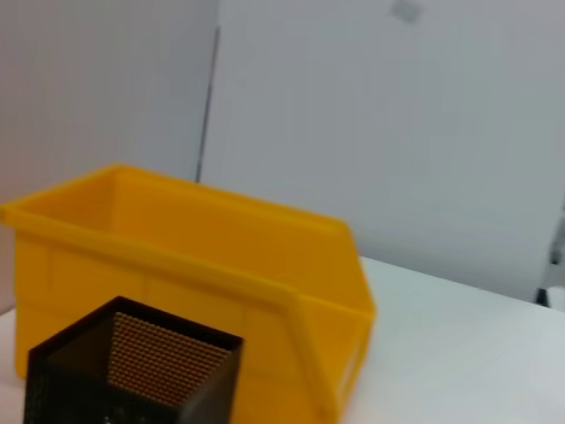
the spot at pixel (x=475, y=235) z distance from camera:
81 centimeters
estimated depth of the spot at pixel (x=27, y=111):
52 centimeters
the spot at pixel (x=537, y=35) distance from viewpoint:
74 centimeters
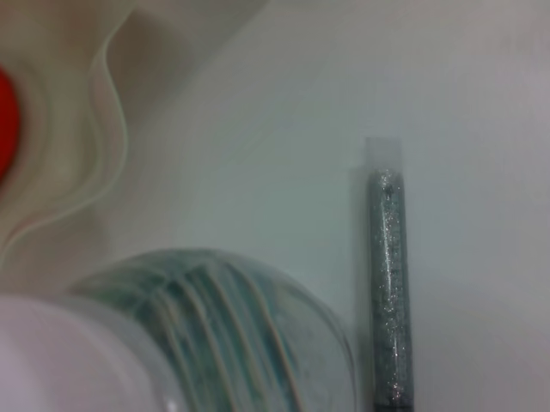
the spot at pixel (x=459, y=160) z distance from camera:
21 centimeters
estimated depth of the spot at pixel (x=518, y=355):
19 centimeters
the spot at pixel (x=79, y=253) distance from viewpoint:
23 centimeters
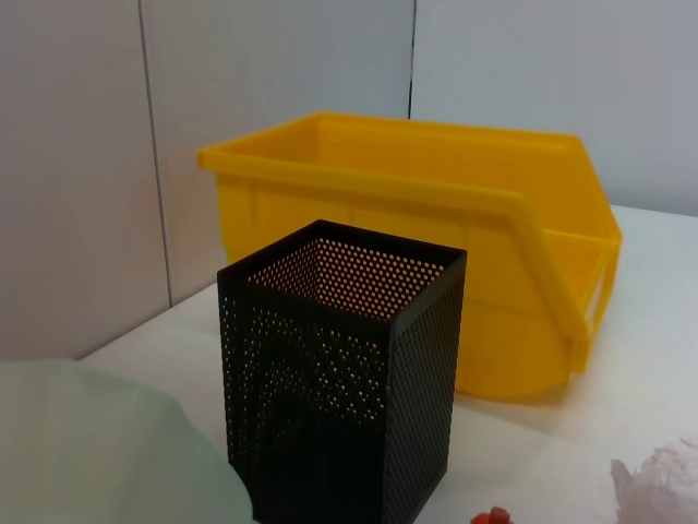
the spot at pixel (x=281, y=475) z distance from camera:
26 centimeters
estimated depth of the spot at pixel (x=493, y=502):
29 centimeters
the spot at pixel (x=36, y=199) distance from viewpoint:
35 centimeters
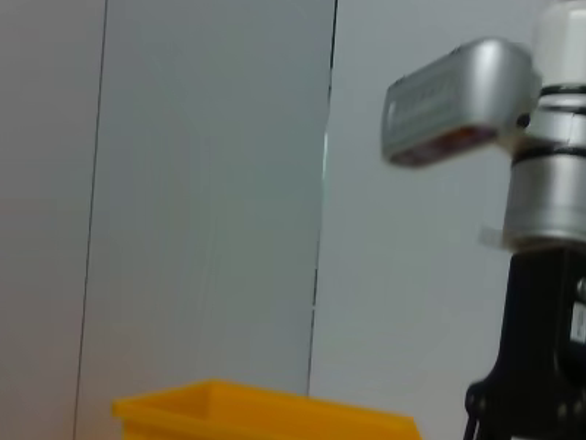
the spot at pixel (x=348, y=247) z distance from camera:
104 centimeters
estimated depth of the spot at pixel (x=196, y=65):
81 centimeters
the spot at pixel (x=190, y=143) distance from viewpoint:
81 centimeters
